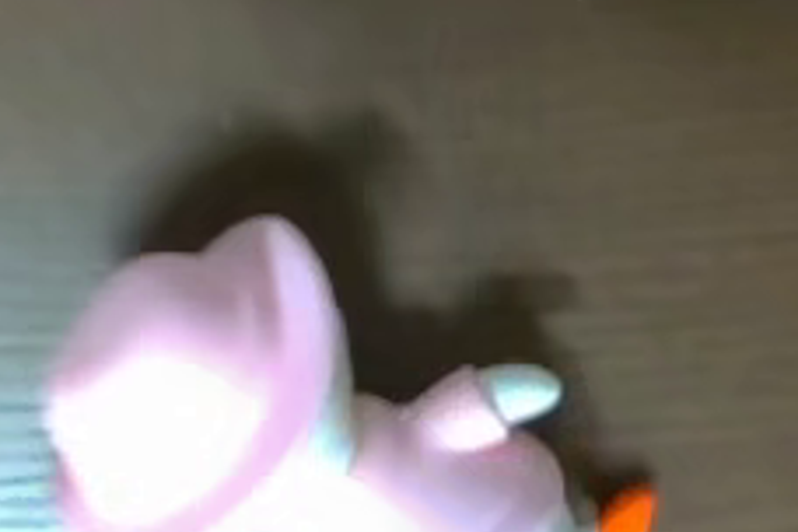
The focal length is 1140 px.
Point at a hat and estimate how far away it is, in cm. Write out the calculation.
Position in the image: (190, 386)
Edge pixels: (84, 309), (286, 461)
Size in the image = sqrt((286 - 84)^2 + (461 - 309)^2) = 253 px
Physical size: about 4.3 cm
Depth = focal length * physical size / size in the image = 1140 * 4.3 / 253 = 19.4 cm
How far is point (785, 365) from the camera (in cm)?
24.0
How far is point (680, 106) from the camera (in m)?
0.233
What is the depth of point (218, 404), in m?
0.182
